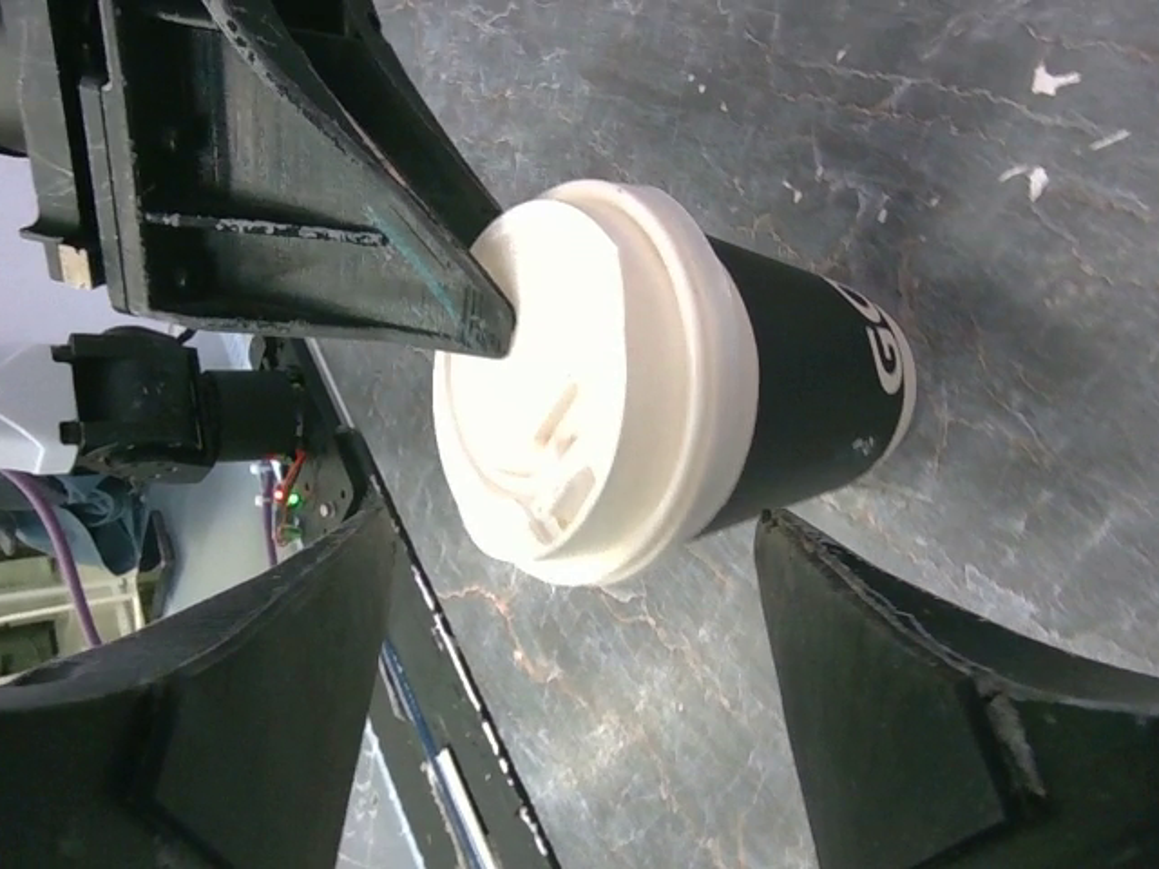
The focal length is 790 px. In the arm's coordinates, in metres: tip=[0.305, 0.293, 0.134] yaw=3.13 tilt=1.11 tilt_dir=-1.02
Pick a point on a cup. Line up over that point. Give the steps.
Cup: at (804, 388)
Where the gripper would land: (582, 523)
Offset right in the picture ~ 0.016 m
Offset up in the picture ~ 0.027 m
Picture right, in the arm's axes = (cos(yaw), sin(yaw)) = (cos(3.13), sin(3.13)) = (-1.000, 0.012)
Picture up, in the arm's axes = (-sin(yaw), cos(yaw)) = (-0.012, -1.000)
Move = offset right * picture right + offset up * picture up = 0.016 * (-1.000, 0.012) + 0.027 * (-0.012, -1.000) = (-0.016, -0.027) m
New position = tip + move = (0.305, 0.293) + (-0.016, -0.027) = (0.289, 0.266) m
Length of the move = sqrt((-0.016)**2 + (-0.027)**2) = 0.031 m
Lined up before moving (within 0.02 m)? 0.031 >= 0.02, so no
